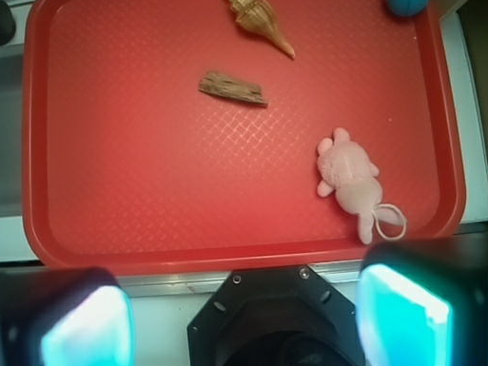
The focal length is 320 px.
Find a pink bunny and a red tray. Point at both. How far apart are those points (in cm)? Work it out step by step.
Pink bunny: at (349, 179), depth ≈ 29.3 cm
Red tray: at (149, 183), depth ≈ 31.3 cm
Offset across the image ≈ 19.3 cm
Depth offset = 31.3 − 29.3 = 2.0 cm
Distance = √(offset across the image² + depth offset²) = √(19.3² + 2.0²) = 19.4 cm
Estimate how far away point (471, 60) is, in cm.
32.6
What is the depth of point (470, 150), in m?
0.322
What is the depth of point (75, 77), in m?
0.321
